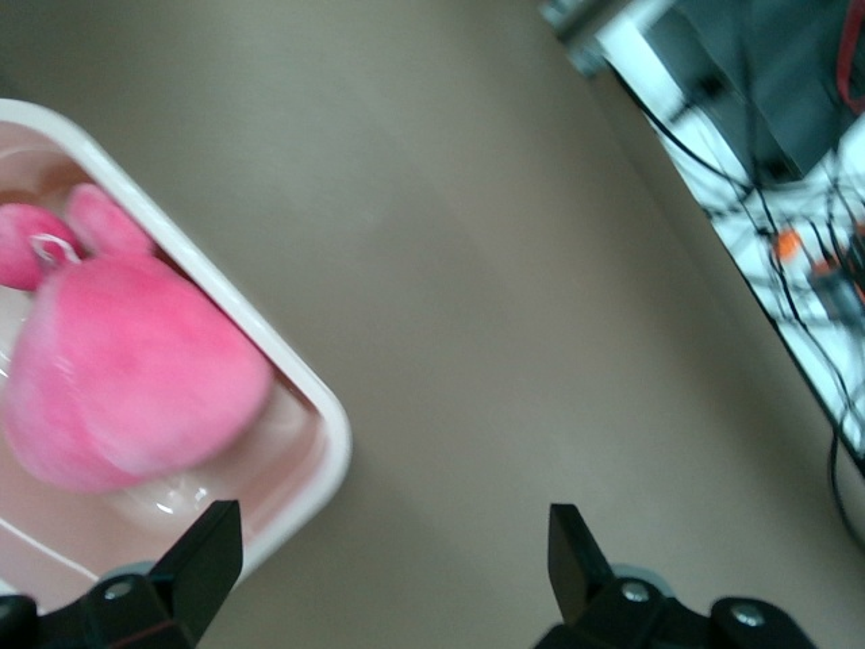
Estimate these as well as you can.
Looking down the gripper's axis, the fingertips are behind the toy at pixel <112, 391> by 6 inches.
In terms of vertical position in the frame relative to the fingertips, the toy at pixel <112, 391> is further up.
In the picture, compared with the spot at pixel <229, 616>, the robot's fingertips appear higher.
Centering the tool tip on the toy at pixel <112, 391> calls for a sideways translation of 7 inches to the left.
